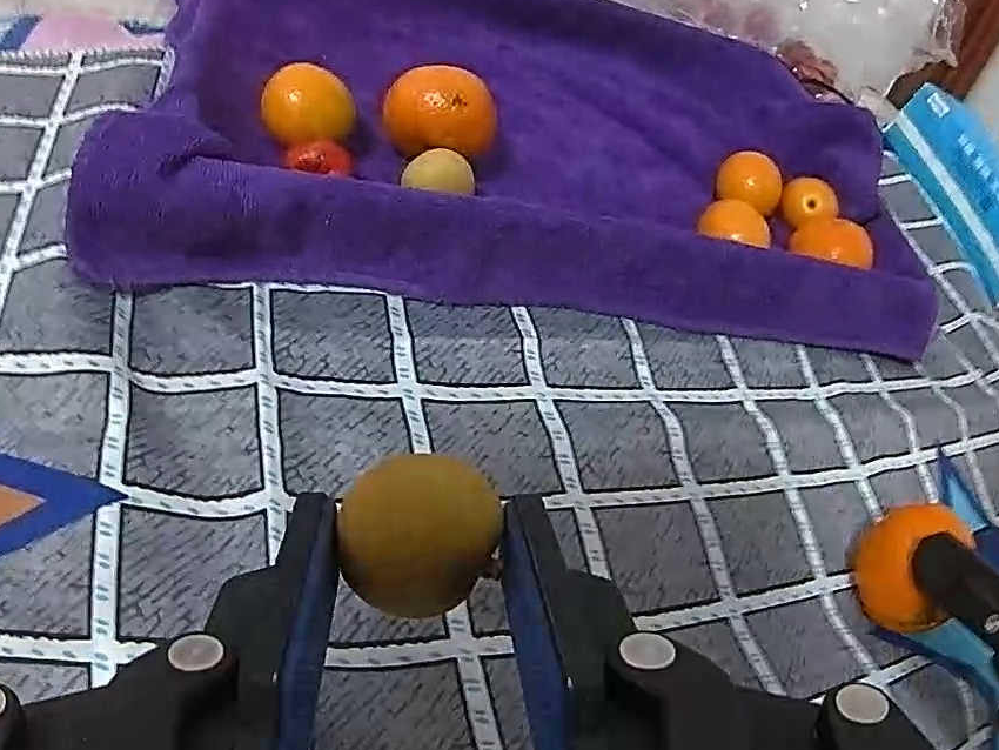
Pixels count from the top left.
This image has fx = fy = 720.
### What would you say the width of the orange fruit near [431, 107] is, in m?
It measures about 0.040 m.

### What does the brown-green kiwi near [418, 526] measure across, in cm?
About 2.5 cm across.

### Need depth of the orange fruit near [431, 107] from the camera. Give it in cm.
Its depth is about 24.3 cm.

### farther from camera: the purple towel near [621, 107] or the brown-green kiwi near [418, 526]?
Farther: the purple towel

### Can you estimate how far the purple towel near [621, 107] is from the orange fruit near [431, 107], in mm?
roughly 144 mm

